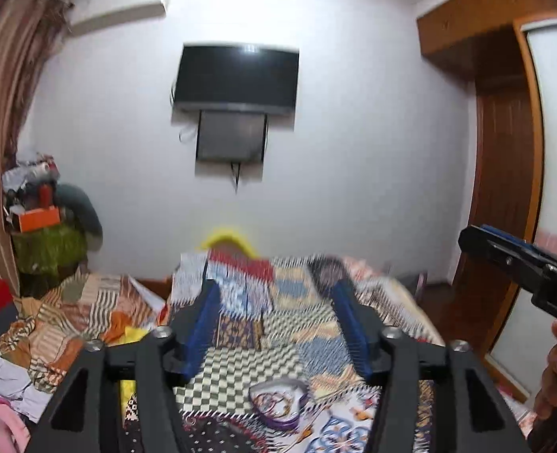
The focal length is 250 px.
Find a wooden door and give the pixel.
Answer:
[508,213]

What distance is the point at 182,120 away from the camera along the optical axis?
4.255 feet

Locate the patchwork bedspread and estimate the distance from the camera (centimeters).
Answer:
(305,348), 47.8 centimeters

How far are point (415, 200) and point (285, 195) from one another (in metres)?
1.04

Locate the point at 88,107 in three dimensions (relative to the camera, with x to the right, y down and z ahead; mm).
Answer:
(-1294, -800, 1132)

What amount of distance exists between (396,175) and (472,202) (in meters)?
0.89

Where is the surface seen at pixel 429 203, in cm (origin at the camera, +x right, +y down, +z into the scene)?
(123.2, -18.2, 171.7)

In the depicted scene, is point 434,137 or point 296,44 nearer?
point 296,44

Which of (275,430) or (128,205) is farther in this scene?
(128,205)

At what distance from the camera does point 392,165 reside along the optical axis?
1.58 m

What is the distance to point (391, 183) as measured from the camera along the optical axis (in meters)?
1.62

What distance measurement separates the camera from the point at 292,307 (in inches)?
27.97

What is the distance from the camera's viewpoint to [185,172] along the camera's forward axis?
138.1 cm

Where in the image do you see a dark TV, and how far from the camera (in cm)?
(237, 78), 122.5 cm

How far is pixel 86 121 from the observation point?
1.16 m

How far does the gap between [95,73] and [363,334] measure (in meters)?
1.97

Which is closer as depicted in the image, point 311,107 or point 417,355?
point 417,355

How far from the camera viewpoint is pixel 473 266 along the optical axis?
1.56m

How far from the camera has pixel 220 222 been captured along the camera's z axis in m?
1.49

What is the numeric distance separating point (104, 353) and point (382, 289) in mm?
866
